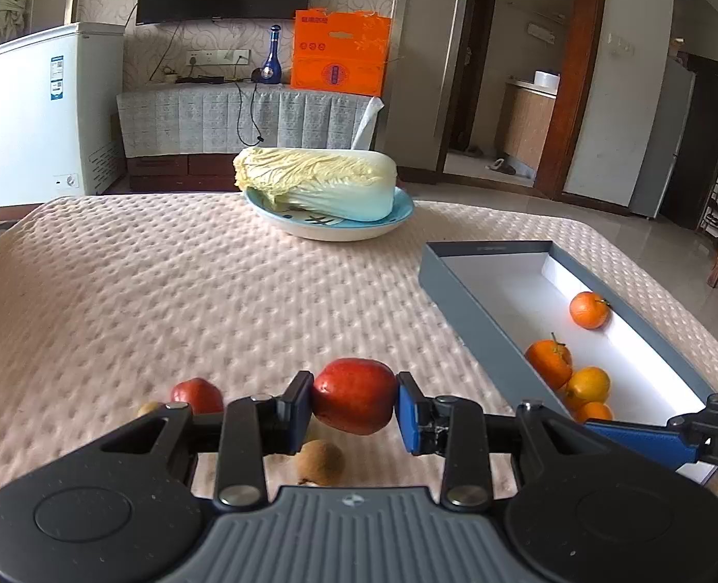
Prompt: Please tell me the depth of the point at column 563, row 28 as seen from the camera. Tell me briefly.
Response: The distance from the camera to the point at column 563, row 28 is 274.2 cm.

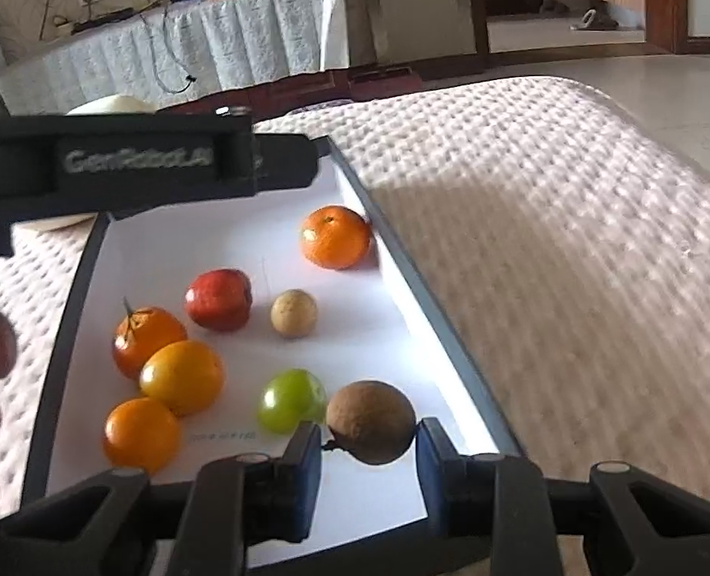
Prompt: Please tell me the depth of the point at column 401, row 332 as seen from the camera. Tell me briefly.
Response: The distance from the camera to the point at column 401, row 332 is 27.9 cm.

